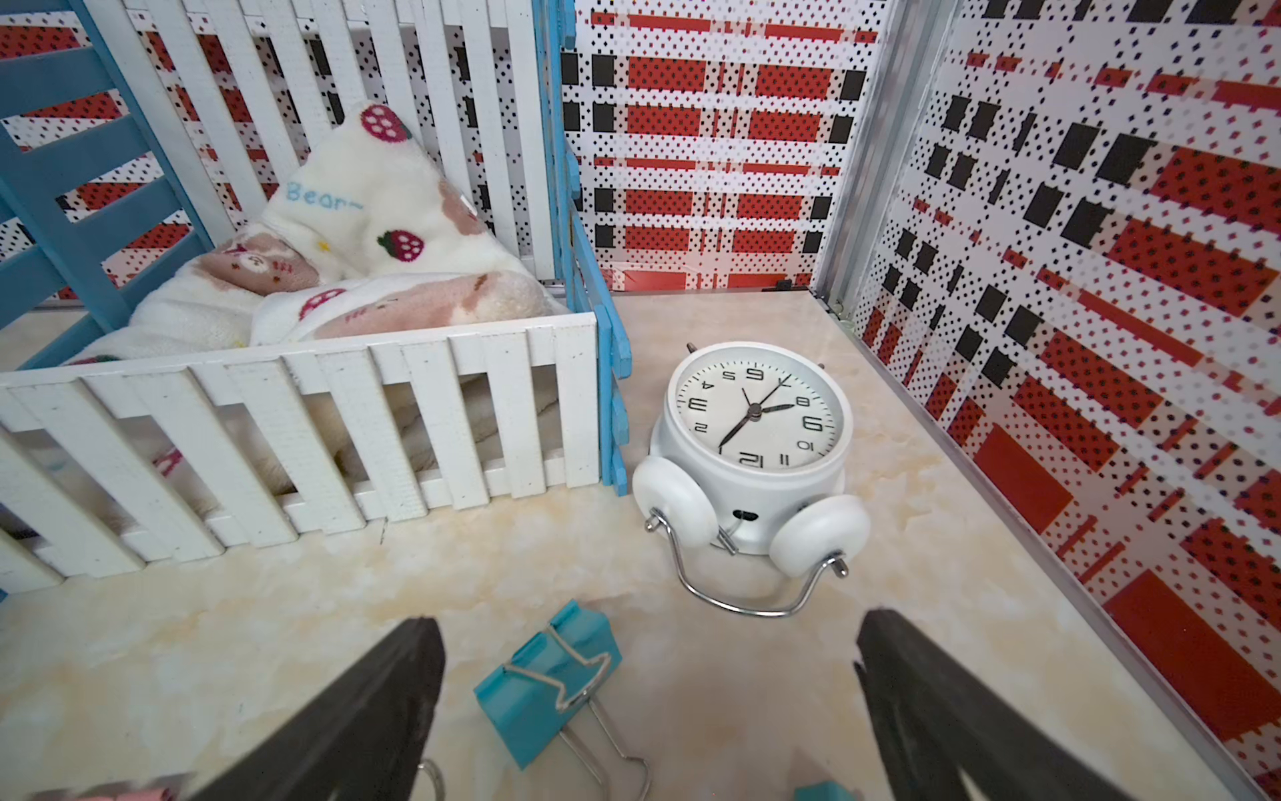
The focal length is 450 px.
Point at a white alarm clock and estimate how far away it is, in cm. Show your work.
Pixel: (740, 476)
Edges: (635, 495), (845, 460)
Size in pixels = sqrt((845 - 635)**2 + (495 - 460)**2) = 213 px
Actual size ~ 10.4 cm
Depth = focal length * actual size / size in pixels = 450 * 10.4 / 213 = 22.0 cm
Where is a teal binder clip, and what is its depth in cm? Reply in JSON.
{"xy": [549, 679], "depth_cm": 16.5}
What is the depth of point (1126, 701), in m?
0.193
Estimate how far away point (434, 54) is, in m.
0.335
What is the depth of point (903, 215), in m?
0.436
